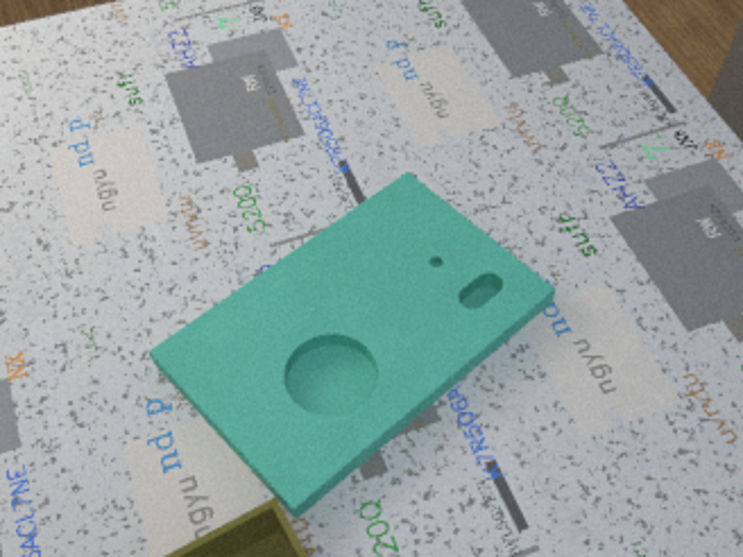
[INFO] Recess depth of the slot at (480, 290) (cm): 1.1
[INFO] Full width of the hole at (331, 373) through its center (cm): 4.3
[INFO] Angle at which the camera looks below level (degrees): 54
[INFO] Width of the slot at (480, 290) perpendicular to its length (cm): 1.4
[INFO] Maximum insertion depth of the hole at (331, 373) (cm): 1.0
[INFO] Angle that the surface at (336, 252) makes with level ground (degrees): 0
